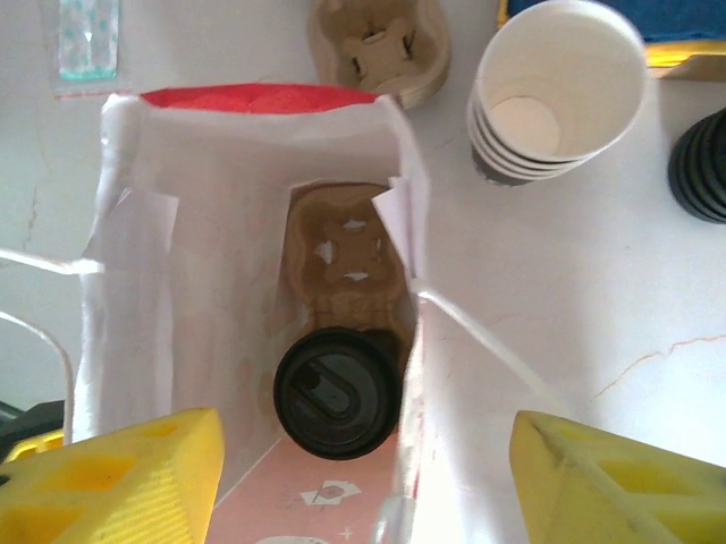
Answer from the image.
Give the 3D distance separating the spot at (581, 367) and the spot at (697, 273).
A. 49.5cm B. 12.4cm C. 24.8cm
B. 12.4cm
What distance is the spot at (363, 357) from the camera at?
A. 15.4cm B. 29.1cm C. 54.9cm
B. 29.1cm
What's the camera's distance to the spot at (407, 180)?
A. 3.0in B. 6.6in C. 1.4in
B. 6.6in
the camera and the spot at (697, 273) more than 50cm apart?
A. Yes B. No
B. No
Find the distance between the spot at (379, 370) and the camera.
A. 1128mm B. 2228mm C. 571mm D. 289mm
D. 289mm
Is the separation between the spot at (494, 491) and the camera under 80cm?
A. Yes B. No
A. Yes
